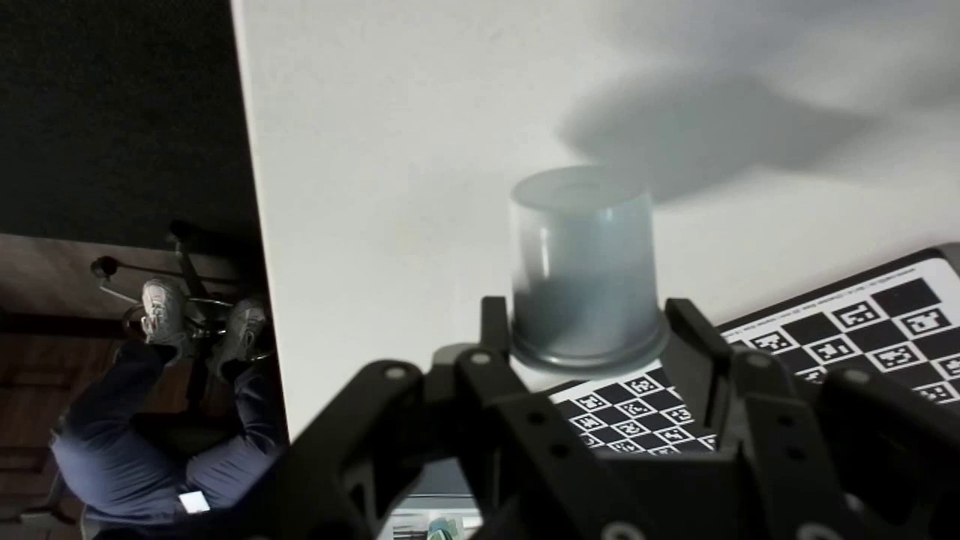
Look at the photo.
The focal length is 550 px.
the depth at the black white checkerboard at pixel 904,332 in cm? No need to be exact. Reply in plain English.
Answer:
About 26 cm.
